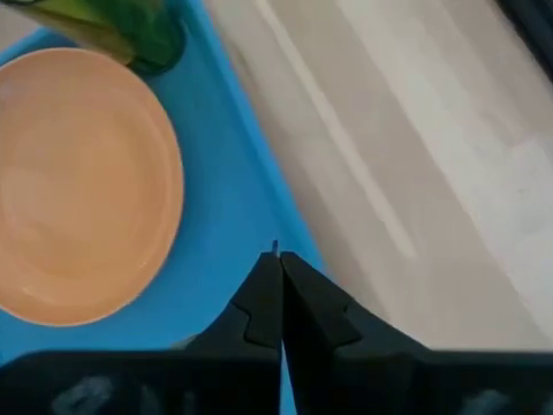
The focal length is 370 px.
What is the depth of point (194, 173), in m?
0.340
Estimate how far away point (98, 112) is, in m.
0.342
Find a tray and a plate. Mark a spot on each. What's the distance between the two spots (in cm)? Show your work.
Tray: pixel (240, 214), depth ≈ 33.1 cm
Plate: pixel (62, 185), depth ≈ 35.8 cm
Gap in the image plane ≈ 17.3 cm
Depth gap = 35.8 - 33.1 = 2.7 cm
Total distance = √(gap in the image plane² + depth gap²) = √(17.3² + 2.7²) = 17.5 cm
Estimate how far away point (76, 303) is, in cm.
35.4
